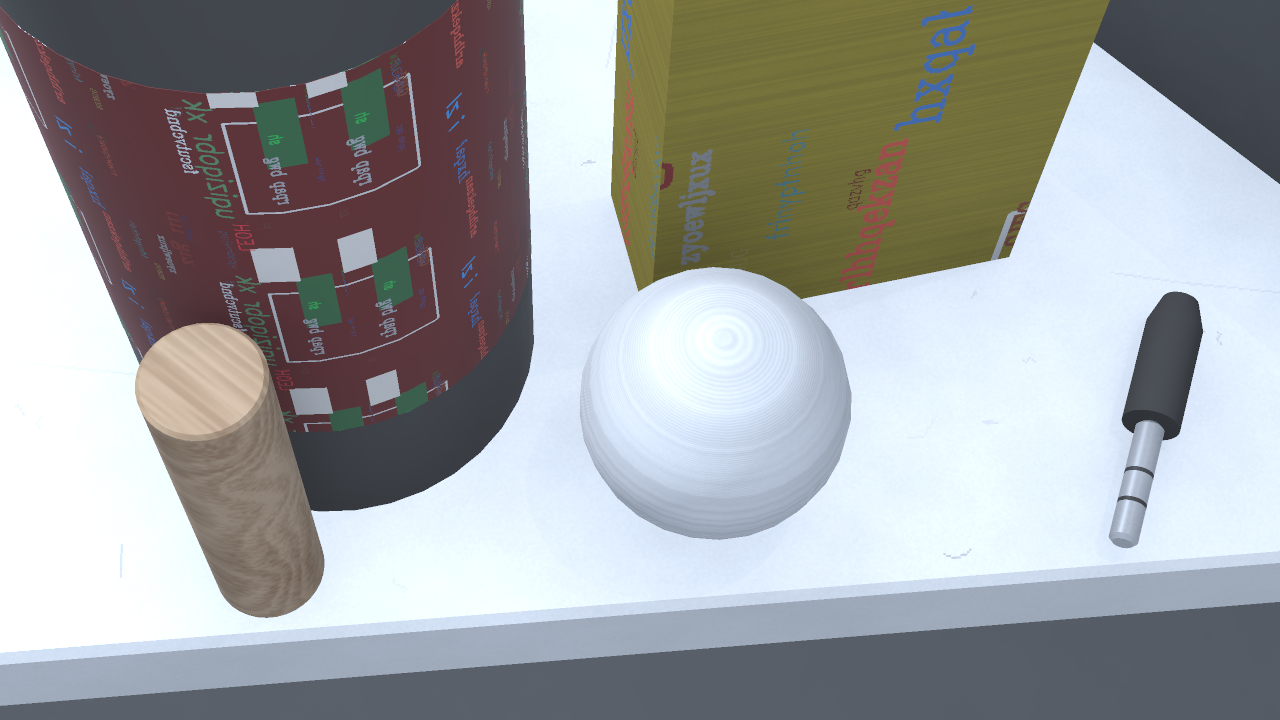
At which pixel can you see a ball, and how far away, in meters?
[715,403], 0.377 meters

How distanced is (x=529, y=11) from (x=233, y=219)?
7.37 inches

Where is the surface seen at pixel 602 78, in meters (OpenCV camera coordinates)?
(-0.009, -0.069, 0.478)

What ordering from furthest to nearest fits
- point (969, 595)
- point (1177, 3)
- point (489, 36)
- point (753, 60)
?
point (1177, 3) → point (969, 595) → point (753, 60) → point (489, 36)

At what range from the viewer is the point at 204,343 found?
13.40 inches

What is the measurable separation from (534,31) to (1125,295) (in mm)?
158

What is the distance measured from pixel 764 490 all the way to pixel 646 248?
6.8 centimetres

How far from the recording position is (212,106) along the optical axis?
0.944 feet

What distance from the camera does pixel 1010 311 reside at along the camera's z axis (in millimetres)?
451

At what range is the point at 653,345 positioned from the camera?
15.09 inches

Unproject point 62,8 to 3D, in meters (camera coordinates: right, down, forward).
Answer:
(-0.082, -0.050, 0.275)

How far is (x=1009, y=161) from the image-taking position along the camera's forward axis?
417 mm

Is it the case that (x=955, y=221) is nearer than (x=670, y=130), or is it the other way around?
(x=670, y=130)

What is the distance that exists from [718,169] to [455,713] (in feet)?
3.060

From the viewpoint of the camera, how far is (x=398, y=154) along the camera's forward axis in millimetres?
313

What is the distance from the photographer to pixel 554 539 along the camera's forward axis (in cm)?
42.1

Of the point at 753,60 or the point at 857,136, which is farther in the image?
the point at 857,136

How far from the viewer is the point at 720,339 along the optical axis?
0.380 m
